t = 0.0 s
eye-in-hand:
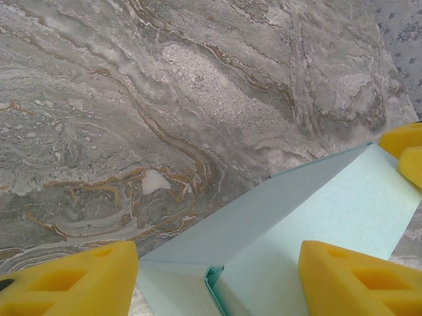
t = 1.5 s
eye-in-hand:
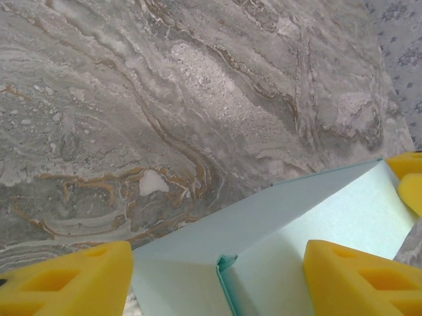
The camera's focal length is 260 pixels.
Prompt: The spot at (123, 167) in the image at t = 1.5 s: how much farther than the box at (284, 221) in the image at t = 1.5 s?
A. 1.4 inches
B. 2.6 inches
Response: B

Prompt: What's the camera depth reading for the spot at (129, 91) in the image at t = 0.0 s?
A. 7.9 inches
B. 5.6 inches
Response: A

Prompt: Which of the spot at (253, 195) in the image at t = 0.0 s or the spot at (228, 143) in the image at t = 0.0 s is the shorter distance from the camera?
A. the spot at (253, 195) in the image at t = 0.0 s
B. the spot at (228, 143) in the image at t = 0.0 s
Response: A

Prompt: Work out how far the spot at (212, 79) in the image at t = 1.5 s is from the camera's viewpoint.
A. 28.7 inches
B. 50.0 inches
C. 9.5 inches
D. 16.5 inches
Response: C

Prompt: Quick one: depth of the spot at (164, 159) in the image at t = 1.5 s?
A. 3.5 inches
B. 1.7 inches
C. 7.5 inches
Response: C

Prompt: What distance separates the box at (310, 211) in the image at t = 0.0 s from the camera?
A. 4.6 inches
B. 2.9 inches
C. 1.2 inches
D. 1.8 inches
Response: A

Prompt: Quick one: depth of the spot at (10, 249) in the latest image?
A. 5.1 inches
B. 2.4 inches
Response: A

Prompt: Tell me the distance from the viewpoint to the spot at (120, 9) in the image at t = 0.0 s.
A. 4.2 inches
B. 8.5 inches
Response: B

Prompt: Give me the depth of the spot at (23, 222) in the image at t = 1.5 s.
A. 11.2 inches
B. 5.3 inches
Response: B

